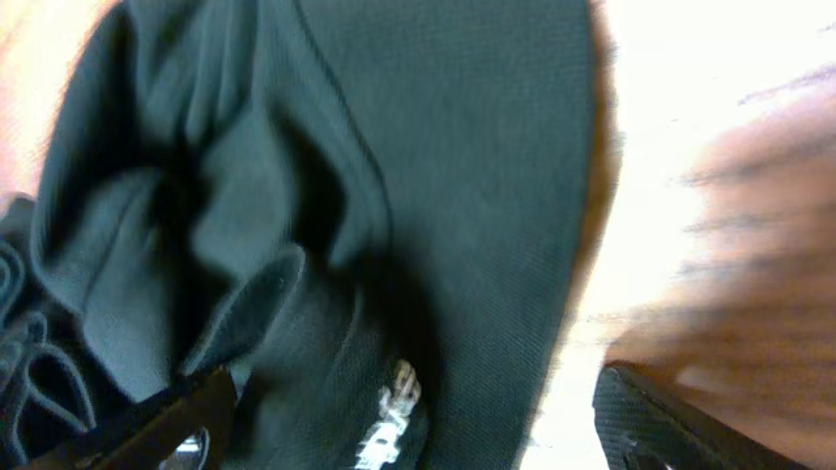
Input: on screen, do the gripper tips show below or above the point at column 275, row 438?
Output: above
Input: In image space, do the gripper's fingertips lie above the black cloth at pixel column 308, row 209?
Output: no
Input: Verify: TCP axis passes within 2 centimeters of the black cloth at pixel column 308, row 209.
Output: no
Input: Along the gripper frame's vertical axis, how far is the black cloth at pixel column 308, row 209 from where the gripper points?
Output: 2.9 centimeters up
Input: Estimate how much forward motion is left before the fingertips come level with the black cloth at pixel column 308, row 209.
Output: 3.5 centimeters
